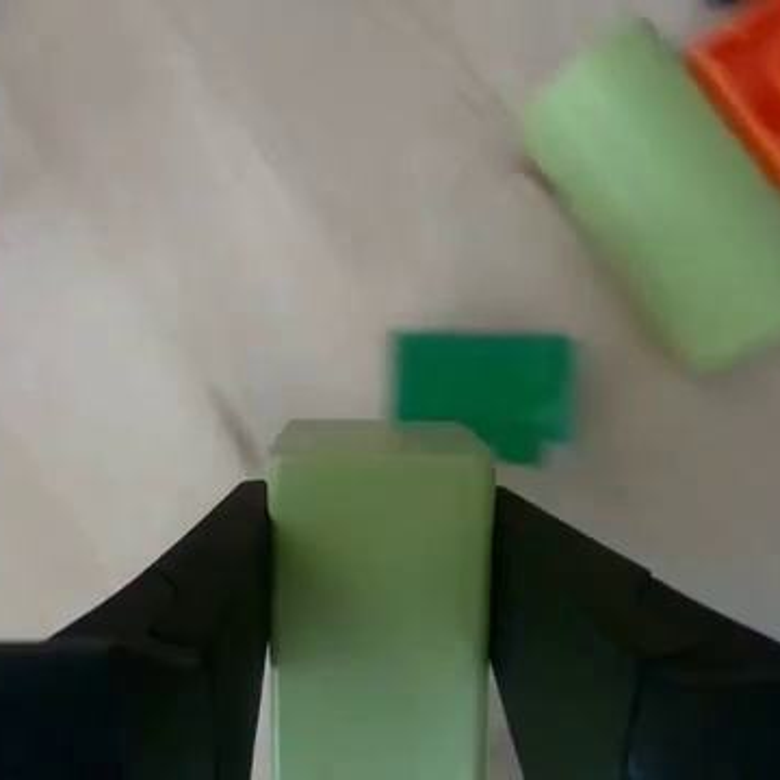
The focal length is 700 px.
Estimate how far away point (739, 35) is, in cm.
12.3
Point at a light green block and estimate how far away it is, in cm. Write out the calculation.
Location: (380, 490)
Edges: (274, 601), (488, 601)
Apparent size = 488 - 274 = 214 px
Real size ≈ 2.7 cm
Distance from the camera = focal length · real size / apparent size = 700 · 2.7 / 214 = 8.8 cm
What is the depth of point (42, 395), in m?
0.17
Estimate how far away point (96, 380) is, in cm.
17.1
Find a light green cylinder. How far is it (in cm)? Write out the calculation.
Location: (679, 209)
Edges: (571, 66), (777, 342)
Apparent size = √((777 - 571)² + (342 - 66)²) = 344 px
Real size ≈ 6.1 cm
Distance from the camera = focal length · real size / apparent size = 700 · 6.1 / 344 = 12.4 cm
